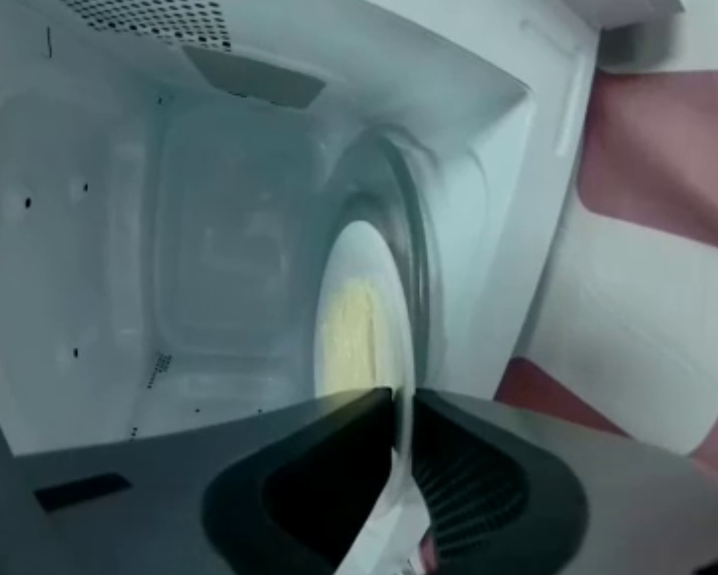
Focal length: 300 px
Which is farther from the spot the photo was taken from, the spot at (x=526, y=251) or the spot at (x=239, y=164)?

The spot at (x=239, y=164).

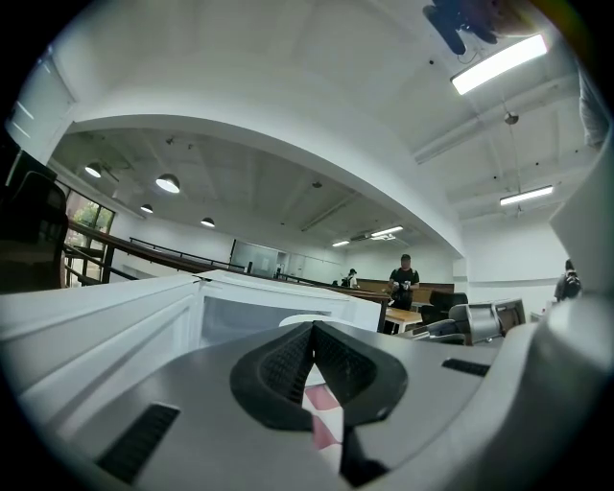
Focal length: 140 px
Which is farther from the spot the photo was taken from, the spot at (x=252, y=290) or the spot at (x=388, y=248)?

The spot at (x=388, y=248).

